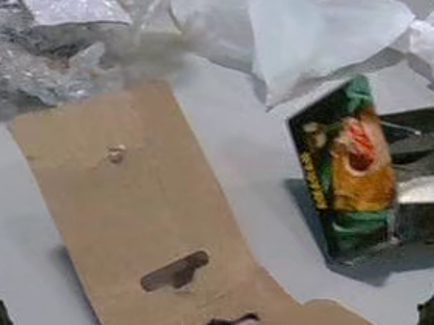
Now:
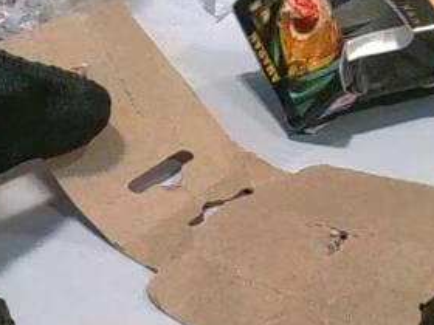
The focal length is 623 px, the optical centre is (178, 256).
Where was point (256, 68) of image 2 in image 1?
[300, 178]
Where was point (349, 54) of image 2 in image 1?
[400, 198]
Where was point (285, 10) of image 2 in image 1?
[342, 141]
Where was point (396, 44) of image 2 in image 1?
out of view
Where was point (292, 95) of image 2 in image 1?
[335, 226]
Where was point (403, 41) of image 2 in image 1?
out of view
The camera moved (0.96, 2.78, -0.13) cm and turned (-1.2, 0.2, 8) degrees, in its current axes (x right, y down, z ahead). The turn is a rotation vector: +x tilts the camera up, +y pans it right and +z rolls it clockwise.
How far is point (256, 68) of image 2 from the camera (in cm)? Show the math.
In image 1: (300, 178)
Lens distortion: small
With the camera's turn undone = (300, 178) rotated by (1.2, -0.2, -8) degrees = (285, 149)
Shift in y = 149 - 68 = 81 px
Pixels from centre = 149 - 256 = -107 px
Depth = (focal length × move down - pixels from centre × move ahead) / shift = (623 × 2.78 - (-107) × (-0.13)) / 81 = (1731.94 - 13.91) / 81 = 1718.03 / 81 = 21.2 cm
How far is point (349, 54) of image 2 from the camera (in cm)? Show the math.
In image 1: (400, 198)
Lens distortion: small
With the camera's turn undone = (400, 198) rotated by (1.2, -0.2, -8) degrees = (387, 155)
Shift in y = 155 - 54 = 101 px
Pixels from centre = 155 - 256 = -101 px
Depth = (focal length × move down - pixels from centre × move ahead) / shift = (623 × 2.78 - (-101) × (-0.13)) / 101 = (1731.94 - 13.13) / 101 = 1718.81 / 101 = 17.0 cm
